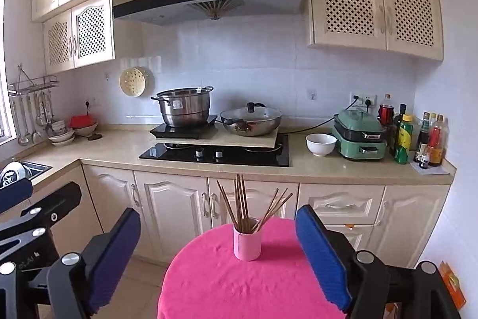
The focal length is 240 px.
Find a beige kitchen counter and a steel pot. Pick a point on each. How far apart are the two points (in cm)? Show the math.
Beige kitchen counter: pixel (122, 142), depth ≈ 148.9 cm
Steel pot: pixel (185, 107), depth ≈ 122.2 cm
Difference in the image plane ≈ 48.8 cm
Depth difference = 148.9 − 122.2 = 26.7 cm
Distance = √(difference in the image plane² + depth difference²) = √(48.8² + 26.7²) = 55.6 cm
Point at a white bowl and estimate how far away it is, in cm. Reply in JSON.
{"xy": [321, 143], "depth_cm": 116.3}
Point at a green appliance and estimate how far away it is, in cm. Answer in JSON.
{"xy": [361, 138], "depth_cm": 96.2}
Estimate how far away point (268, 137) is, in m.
1.18
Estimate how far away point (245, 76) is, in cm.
144.9
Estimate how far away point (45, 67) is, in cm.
146.5
